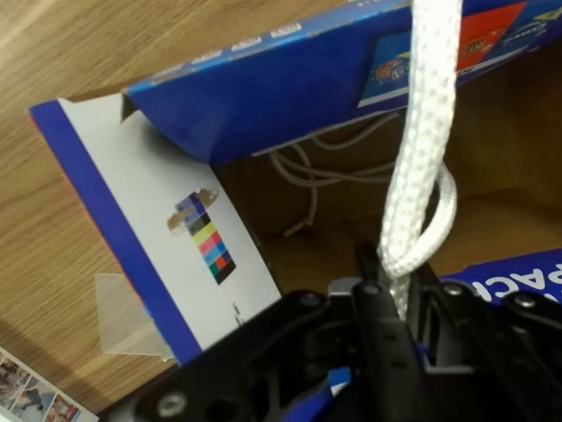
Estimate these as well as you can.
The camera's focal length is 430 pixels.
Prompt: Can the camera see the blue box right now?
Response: Yes.

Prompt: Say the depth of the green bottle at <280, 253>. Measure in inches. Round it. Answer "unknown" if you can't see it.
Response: unknown

